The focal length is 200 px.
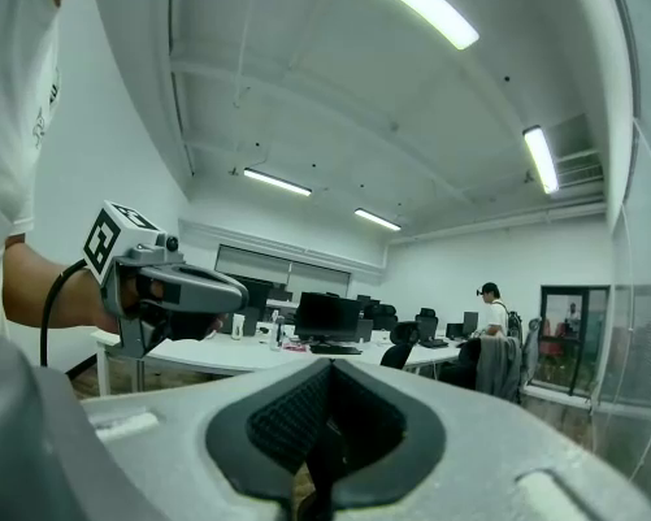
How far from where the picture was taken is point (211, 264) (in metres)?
4.466

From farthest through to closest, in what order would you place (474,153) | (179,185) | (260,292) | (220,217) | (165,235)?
(220,217)
(179,185)
(474,153)
(260,292)
(165,235)

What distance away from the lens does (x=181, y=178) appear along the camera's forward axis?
140.93 inches

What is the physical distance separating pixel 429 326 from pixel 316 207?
13.107 feet

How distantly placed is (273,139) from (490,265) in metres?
4.827

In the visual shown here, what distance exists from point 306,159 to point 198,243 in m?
3.217

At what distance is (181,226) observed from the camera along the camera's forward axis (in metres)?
3.884

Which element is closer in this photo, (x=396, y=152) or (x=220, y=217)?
(x=396, y=152)

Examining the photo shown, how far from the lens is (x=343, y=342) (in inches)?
78.95

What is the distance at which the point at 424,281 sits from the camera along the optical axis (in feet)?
14.981

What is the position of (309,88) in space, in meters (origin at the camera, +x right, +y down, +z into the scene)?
(-0.228, -2.266, 2.101)

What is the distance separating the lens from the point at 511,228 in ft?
9.615

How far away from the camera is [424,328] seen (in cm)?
250.7

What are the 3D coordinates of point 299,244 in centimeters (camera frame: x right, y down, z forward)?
(-67.1, -40.1, 500.9)

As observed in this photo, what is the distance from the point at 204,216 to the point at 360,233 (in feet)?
13.668

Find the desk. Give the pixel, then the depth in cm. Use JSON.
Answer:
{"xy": [229, 350], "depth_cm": 126.7}

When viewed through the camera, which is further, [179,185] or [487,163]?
[179,185]

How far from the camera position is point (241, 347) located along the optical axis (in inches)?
53.92
